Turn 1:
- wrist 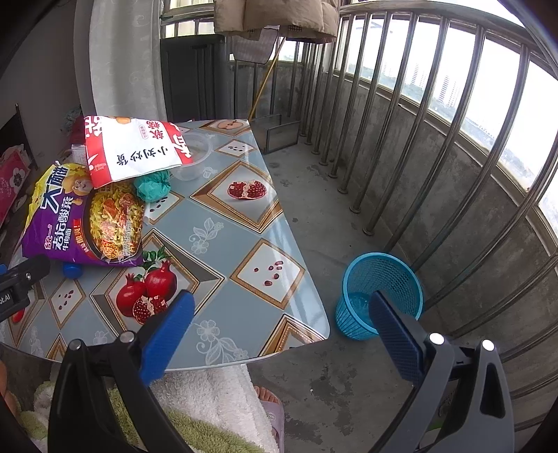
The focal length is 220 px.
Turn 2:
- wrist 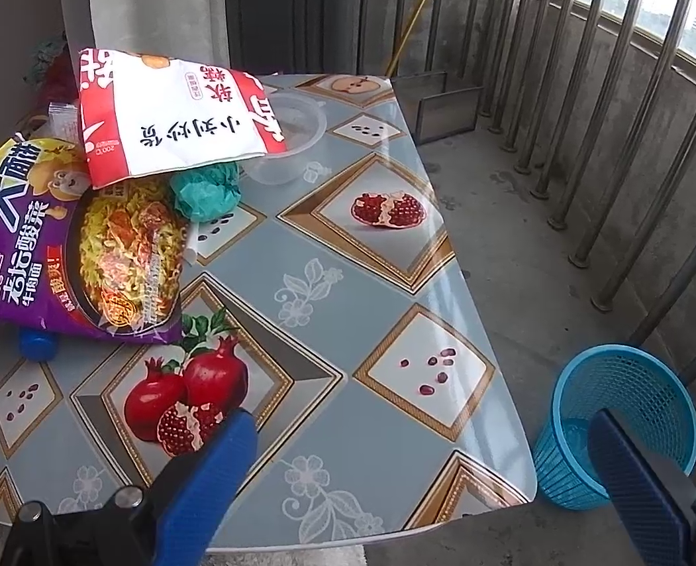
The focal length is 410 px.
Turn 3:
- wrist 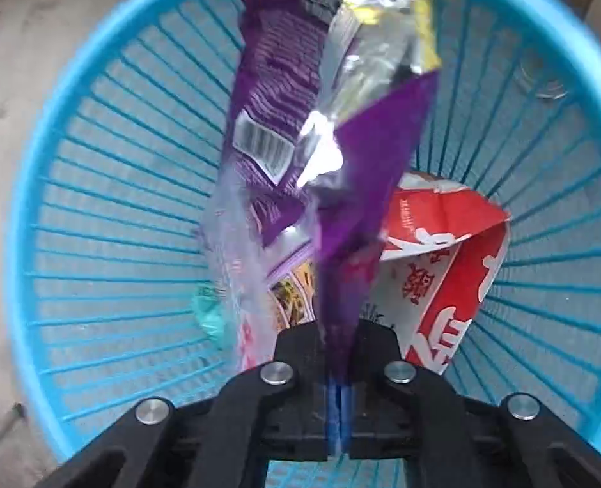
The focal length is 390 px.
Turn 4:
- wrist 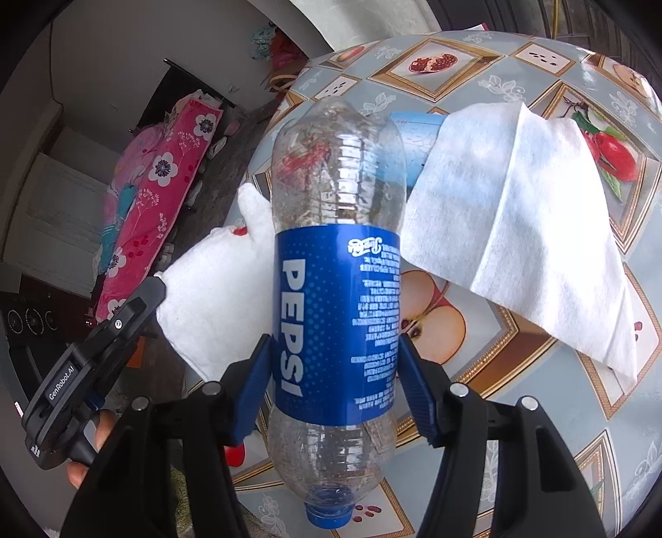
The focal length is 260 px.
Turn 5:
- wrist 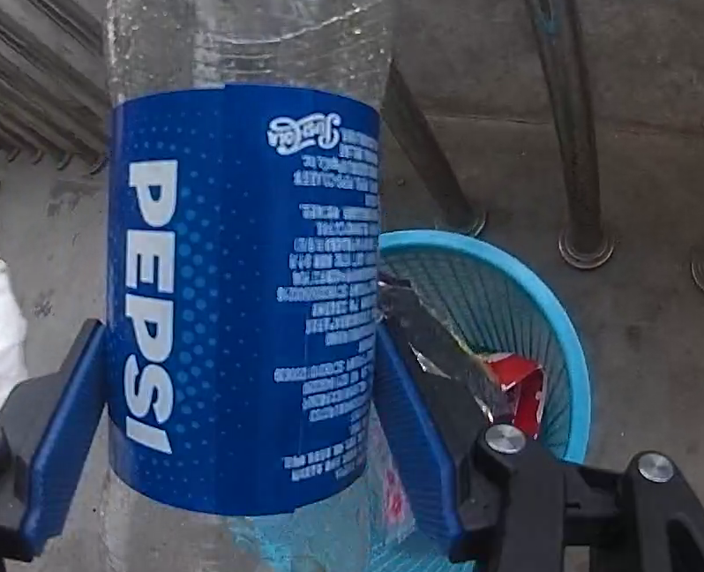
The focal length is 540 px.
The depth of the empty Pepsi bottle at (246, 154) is 0.081 m.
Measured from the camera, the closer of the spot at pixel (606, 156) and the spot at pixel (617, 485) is the spot at pixel (617, 485).
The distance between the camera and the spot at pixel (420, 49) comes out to 0.535 m.
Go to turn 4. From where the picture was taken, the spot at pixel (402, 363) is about 0.103 m away.
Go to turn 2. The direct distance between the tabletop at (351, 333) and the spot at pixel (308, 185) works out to 0.163 m.
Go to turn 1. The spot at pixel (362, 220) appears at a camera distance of 0.992 m.
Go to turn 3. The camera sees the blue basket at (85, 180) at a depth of 0.166 m.
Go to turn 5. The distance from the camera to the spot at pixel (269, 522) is 0.092 m.
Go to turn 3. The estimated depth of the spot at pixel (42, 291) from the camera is 0.160 m.
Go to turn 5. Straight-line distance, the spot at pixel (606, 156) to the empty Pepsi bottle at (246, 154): 0.560 m.
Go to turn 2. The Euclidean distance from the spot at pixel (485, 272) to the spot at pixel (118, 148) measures 0.843 m.
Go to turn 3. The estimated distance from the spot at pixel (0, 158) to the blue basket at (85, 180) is 0.577 m.
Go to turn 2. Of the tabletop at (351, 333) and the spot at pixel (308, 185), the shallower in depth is the tabletop at (351, 333).
